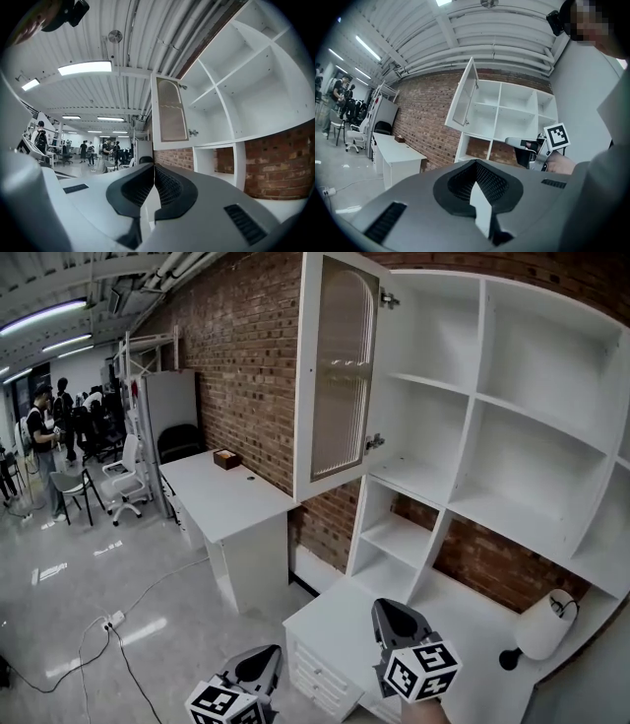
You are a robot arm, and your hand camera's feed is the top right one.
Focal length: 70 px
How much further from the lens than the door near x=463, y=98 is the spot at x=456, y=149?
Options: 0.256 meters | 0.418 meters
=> 0.418 meters
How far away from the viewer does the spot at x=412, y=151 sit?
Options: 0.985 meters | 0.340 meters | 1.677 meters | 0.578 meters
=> 0.985 meters
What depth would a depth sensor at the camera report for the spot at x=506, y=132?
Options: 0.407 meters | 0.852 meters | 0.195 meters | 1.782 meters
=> 0.852 meters
